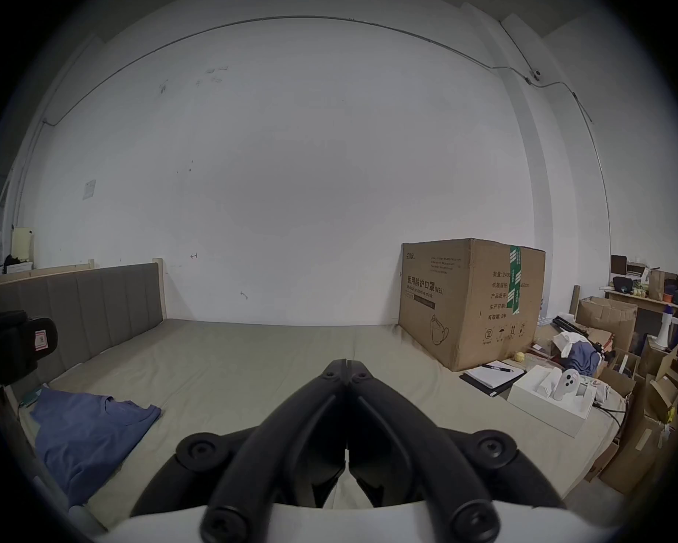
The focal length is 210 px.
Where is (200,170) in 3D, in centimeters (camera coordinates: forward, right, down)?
(104.1, -87.6, -63.6)

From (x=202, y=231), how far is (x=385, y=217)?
1099 millimetres

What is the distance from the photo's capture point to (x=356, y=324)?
1.23m

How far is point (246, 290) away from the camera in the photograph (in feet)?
3.72

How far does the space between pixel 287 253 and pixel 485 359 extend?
110.8cm

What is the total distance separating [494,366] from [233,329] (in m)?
1.24

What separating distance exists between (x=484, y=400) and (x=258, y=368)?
2.486 ft

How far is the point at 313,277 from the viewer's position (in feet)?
3.86

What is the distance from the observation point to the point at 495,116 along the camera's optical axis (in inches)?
47.95

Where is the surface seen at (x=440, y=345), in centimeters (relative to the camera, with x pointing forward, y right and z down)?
(76.9, 42.1, 30.7)

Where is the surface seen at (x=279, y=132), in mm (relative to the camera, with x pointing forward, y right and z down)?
(1089, -370, -855)

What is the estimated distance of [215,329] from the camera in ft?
3.24

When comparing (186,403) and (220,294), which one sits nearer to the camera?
(186,403)

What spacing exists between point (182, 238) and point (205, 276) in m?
0.30

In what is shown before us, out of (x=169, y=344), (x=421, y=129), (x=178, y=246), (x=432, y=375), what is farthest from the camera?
(x=421, y=129)

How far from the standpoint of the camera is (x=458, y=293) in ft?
2.27

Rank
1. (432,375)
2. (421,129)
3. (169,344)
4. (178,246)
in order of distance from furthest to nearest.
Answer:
(421,129) → (178,246) → (169,344) → (432,375)

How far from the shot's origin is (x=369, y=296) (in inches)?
48.29

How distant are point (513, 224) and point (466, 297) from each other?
125.9 cm

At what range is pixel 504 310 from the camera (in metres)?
0.66

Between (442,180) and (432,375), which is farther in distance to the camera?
(442,180)

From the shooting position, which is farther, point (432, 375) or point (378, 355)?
point (378, 355)

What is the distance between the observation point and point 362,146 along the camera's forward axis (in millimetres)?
1154
